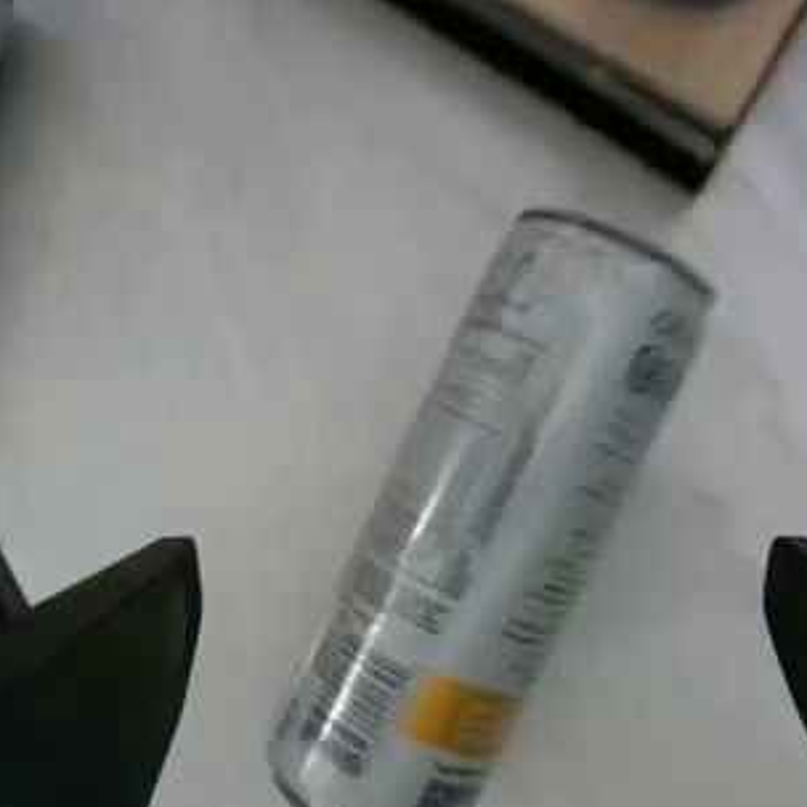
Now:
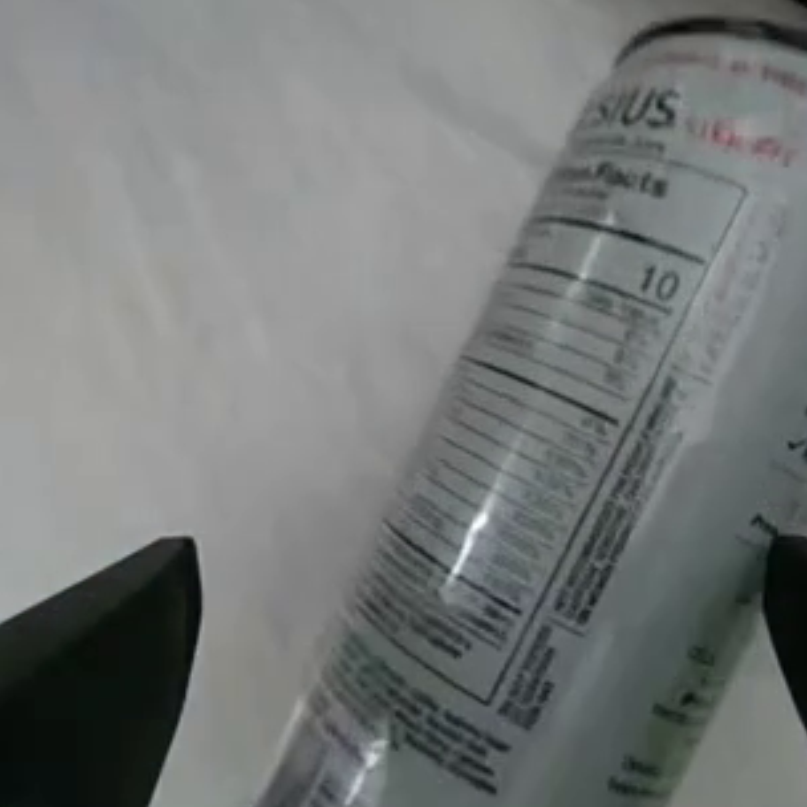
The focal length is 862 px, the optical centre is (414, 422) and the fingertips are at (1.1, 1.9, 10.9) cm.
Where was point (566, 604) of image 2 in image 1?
[477, 533]
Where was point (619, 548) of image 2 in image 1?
[506, 501]
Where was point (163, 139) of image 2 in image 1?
[241, 253]
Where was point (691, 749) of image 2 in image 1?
[559, 619]
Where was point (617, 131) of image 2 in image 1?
[505, 274]
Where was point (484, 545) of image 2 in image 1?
[436, 503]
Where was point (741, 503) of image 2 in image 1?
[574, 478]
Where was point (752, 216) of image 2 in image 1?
[574, 323]
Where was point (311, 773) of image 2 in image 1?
[342, 635]
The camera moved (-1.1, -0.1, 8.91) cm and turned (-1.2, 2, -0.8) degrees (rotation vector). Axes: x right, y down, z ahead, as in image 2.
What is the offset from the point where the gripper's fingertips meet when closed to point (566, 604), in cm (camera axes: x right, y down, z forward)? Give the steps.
Same point in image 1: (477, 533)
Lens distortion: small
With the camera's turn undone = (477, 533) rotated by (1.2, -2, 0.8) degrees = (445, 515)
Parallax in x = 445 − 566 = -121 px
Pixels from centre = 445 − 414 = 31 px
Depth = (focal length × move right − pixels from centre × move ahead) ÷ parallax = (862 × (-1.1) − 31 × 8.91) ÷ (-121) = (-948.2 − 276.21) ÷ (-121) = -1224.41 ÷ (-121) = 10.1 cm
Right of the camera = (x − centre x) × depth ÷ focal length = (566 − 414) × 10.1 ÷ 862 = 1.8 cm
Down from the camera = (y − centre y) × depth ÷ focal length = (604 − 422) × 10.1 ÷ 862 = 2.1 cm
From the fingertips = (right, down, depth) − fingertips = (1.8, 2.1, 10.1) − (1.1, 1.9, 10.9) = (0.7, 0.2, -0.8) cm
Is that point where the fingertips would close? yes
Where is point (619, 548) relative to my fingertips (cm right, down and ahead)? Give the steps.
Same point in image 1: (506, 501)
Lens distortion: small
With the camera's turn undone = (506, 501) rotated by (1.2, -2, 0.8) degrees = (475, 484)
Parallax in x = 475 − 619 = -144 px
Pixels from centre = 475 − 414 = 61 px
Depth = (focal length × move right − pixels from centre × move ahead) ÷ parallax = (862 × (-1.1) − 61 × 8.91) ÷ (-144) = (-948.2 − 543.51) ÷ (-144) = -1491.71 ÷ (-144) = 10.4 cm
Right of the camera = (x − centre x) × depth ÷ focal length = (619 − 414) × 10.4 ÷ 862 = 2.5 cm
Down from the camera = (y − centre y) × depth ÷ focal length = (548 − 422) × 10.4 ÷ 862 = 1.5 cm
From the fingertips = (right, down, depth) − fingertips = (2.5, 1.5, 10.4) − (1.1, 1.9, 10.9) = (1.4, -0.4, -0.5) cm
Is that point where the fingertips would close? yes
